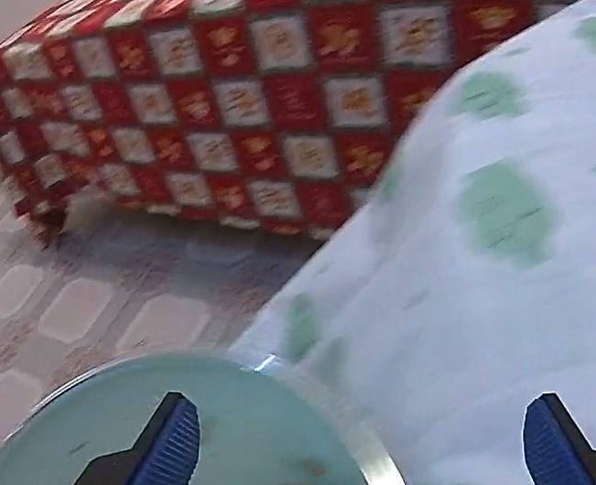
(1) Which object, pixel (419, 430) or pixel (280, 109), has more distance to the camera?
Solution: pixel (280, 109)
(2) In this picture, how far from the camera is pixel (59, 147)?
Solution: around 1183 millimetres
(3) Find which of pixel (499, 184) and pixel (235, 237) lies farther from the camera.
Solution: pixel (235, 237)
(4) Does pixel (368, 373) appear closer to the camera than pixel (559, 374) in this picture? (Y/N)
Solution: N
